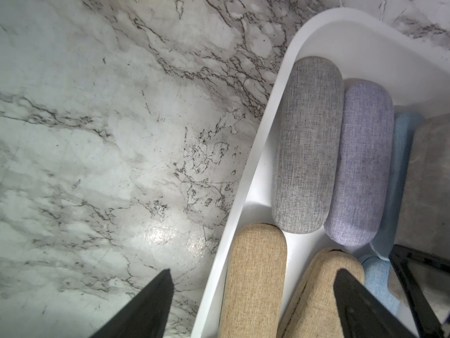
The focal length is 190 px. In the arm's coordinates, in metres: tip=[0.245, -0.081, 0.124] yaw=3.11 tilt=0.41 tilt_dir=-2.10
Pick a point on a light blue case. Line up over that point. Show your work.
Light blue case: pixel (404, 151)
Spot straight below the gripper: (227, 207)
Error right in the image: about 0.176 m
Error up in the image: about 0.057 m
Image right, in the arm's axes = (cos(yaw), sin(yaw)) = (cos(3.11), sin(3.11)) = (-1.000, 0.032)
Image up, in the arm's axes = (-sin(yaw), cos(yaw)) = (-0.032, -1.000)
Move = error right * image right + error up * image up = 0.176 * (-1.000, 0.032) + 0.057 * (-0.032, -1.000) = (-0.178, -0.051) m
Goal = tip + move = (0.245, -0.081) + (-0.178, -0.051) = (0.067, -0.132) m
Length of the move = sqrt((-0.178)^2 + (-0.051)^2) = 0.185 m
Already lined up (within 0.02 m)? 0.185 >= 0.02, so no
